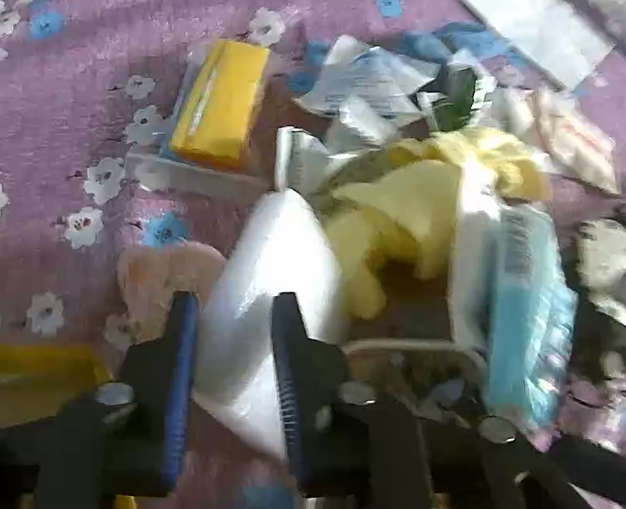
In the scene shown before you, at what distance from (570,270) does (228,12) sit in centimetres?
24.4

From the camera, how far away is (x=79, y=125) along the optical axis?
8.19 inches

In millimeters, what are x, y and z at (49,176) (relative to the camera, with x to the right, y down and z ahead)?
(-124, -35, 192)

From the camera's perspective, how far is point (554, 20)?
37.3 centimetres

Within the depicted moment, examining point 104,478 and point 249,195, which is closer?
point 104,478

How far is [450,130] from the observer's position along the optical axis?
9.52 inches

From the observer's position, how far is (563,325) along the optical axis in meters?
0.15

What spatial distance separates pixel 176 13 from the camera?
0.26 m

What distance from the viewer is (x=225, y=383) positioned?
0.12 meters

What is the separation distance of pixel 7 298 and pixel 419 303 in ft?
0.56

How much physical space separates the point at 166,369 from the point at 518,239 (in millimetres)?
122

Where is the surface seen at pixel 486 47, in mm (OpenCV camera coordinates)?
(114, -123, 256)

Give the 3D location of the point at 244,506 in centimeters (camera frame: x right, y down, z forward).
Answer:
(-2.1, 9.2, 15.0)

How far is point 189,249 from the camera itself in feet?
0.55

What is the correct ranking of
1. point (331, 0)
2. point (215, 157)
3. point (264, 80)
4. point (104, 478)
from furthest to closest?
1. point (331, 0)
2. point (264, 80)
3. point (215, 157)
4. point (104, 478)

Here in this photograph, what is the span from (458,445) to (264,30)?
0.26 metres

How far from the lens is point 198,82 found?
0.684 feet

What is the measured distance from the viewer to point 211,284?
0.525 feet

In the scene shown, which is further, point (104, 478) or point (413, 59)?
point (413, 59)

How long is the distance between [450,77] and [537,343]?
6.30 inches

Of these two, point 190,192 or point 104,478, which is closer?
point 104,478

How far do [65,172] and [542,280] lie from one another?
0.21 meters

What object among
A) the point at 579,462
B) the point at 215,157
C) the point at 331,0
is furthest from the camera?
the point at 331,0
